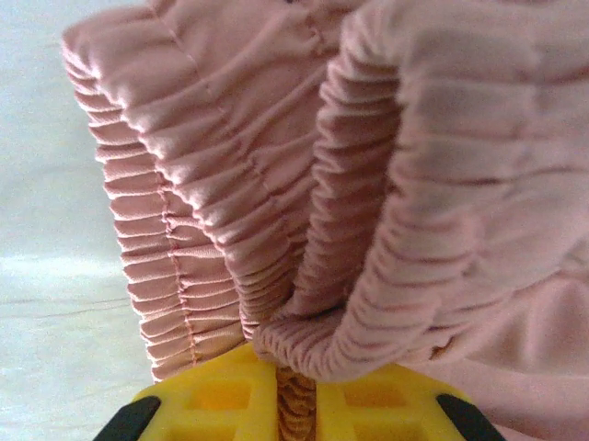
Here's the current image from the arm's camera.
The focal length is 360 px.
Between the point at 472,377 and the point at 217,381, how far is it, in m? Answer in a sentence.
The estimated distance from the point at 472,377 to the point at 217,381 is 0.090 m.
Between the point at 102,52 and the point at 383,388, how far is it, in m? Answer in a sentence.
The estimated distance from the point at 102,52 to the point at 383,388 is 0.080 m.
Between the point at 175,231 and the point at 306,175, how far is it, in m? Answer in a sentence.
The estimated distance from the point at 175,231 to the point at 306,175 is 0.033 m.
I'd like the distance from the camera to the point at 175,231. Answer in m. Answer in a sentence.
The point at 175,231 has a depth from the camera of 0.081 m.
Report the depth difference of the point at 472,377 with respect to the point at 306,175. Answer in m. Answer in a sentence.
The point at 472,377 sits deeper in the scene than the point at 306,175, by 0.048 m.
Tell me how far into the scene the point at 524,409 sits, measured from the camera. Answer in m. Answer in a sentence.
The depth of the point at 524,409 is 0.126 m.
